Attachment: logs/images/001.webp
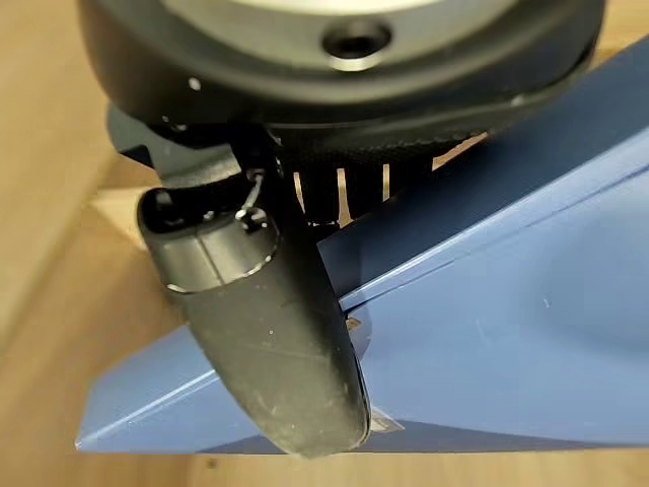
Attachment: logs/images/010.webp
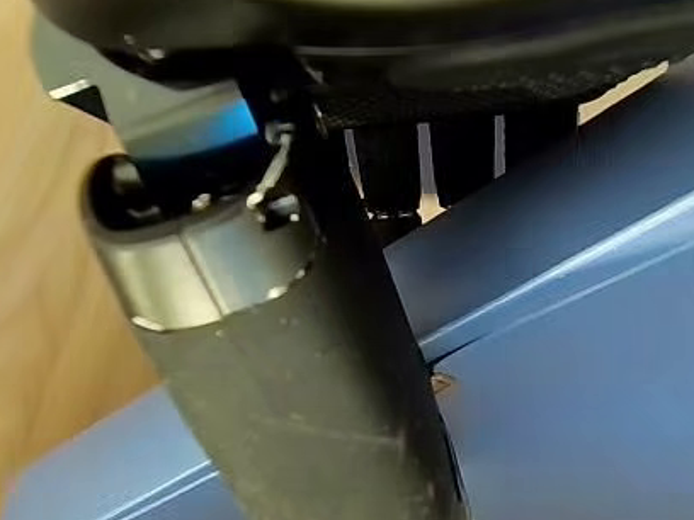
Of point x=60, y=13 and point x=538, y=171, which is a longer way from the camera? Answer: Of point x=60, y=13 and point x=538, y=171, the one sitting further away is point x=538, y=171.
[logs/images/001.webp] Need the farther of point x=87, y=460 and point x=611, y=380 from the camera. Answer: Of the pair point x=87, y=460 and point x=611, y=380, the one farther out is point x=87, y=460.
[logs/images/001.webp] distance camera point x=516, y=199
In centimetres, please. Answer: In camera coordinates, point x=516, y=199 has a depth of 8.4 centimetres.
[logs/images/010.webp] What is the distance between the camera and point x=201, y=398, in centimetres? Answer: Point x=201, y=398 lies at roughly 6.9 centimetres from the camera.
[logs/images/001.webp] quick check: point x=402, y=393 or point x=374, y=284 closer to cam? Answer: Comparing point x=402, y=393 and point x=374, y=284, the smaller distance from the camera belongs to point x=374, y=284.
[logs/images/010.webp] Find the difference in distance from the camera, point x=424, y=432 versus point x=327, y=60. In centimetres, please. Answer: The distance from the camera to point x=424, y=432 exceeds that to point x=327, y=60 by 2.2 centimetres.
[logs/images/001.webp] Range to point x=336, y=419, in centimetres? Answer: Relative to the camera, point x=336, y=419 sits at a depth of 8.2 centimetres.
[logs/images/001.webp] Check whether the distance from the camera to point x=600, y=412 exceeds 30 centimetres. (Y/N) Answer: N.
